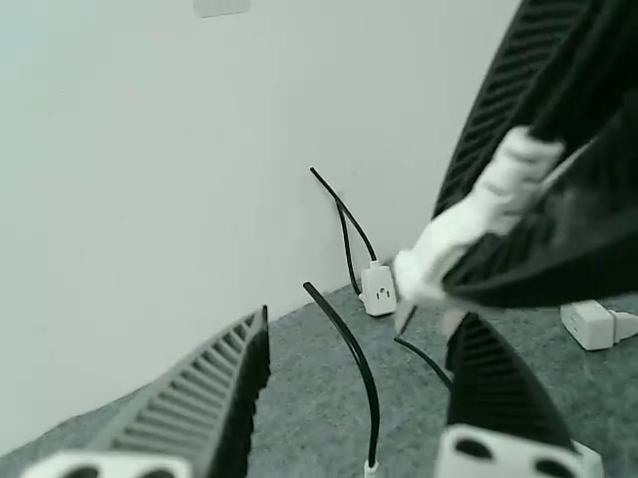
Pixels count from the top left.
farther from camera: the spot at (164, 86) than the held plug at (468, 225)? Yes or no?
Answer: Yes.
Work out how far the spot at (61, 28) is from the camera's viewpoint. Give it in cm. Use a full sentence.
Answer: The camera sees the spot at (61, 28) at a depth of 39.2 cm.
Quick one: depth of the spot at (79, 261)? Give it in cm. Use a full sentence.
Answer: The spot at (79, 261) is at a depth of 44.3 cm.
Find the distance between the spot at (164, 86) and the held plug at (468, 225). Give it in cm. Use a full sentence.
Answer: distance from the spot at (164, 86) to the held plug at (468, 225) is roughly 41.6 cm
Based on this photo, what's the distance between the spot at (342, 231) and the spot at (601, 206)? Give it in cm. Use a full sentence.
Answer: As the crow flies, the spot at (342, 231) to the spot at (601, 206) is 49.4 cm.
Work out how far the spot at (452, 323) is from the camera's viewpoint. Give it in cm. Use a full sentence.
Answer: The spot at (452, 323) has a depth from the camera of 11.5 cm.
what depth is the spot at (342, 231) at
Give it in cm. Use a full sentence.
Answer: The photo places the spot at (342, 231) at a depth of 56.2 cm.
